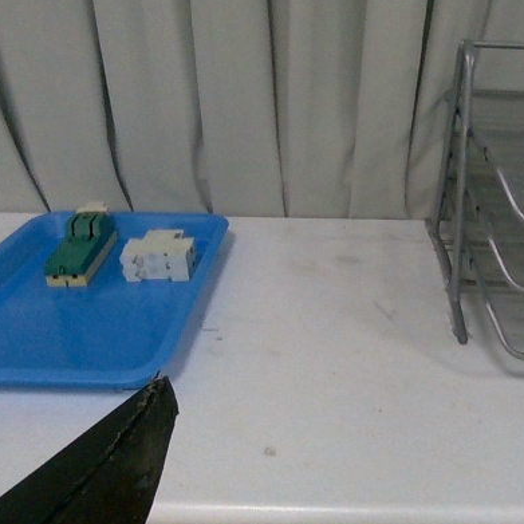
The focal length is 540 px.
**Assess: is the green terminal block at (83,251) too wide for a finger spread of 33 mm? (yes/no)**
yes

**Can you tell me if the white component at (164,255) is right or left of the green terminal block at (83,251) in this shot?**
right

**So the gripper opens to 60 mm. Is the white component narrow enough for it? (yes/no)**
no

